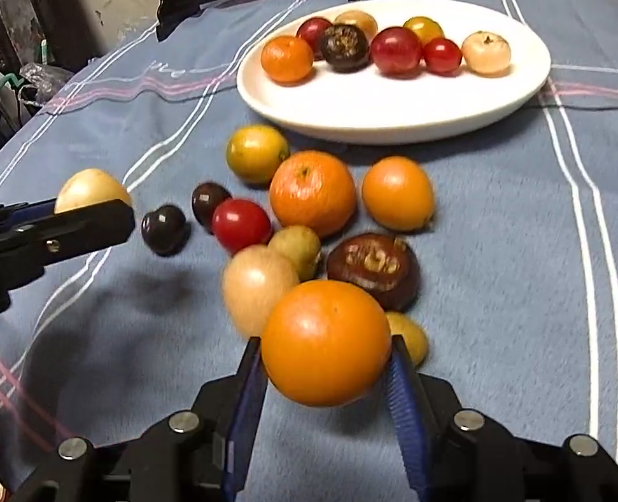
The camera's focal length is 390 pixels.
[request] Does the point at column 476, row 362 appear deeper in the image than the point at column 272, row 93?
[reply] no
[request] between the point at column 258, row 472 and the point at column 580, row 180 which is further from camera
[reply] the point at column 580, row 180
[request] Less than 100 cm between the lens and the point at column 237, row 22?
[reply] yes
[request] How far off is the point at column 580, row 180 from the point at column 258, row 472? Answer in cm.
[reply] 22.8 cm
